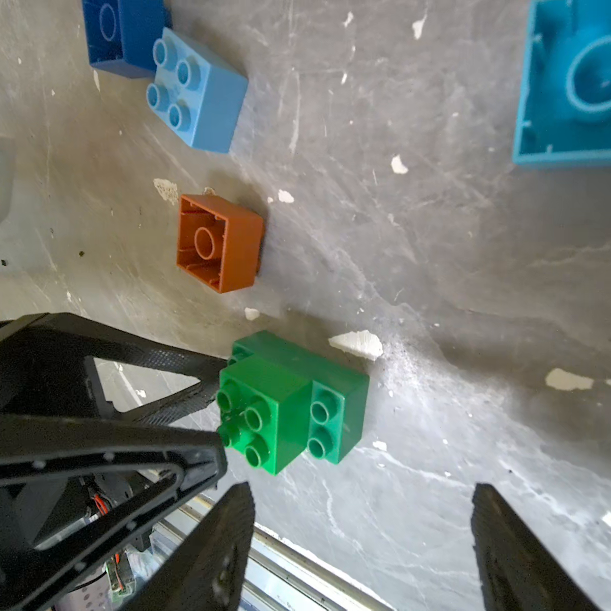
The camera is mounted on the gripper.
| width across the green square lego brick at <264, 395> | 3.5 cm. |
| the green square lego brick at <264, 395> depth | 12.4 cm. |
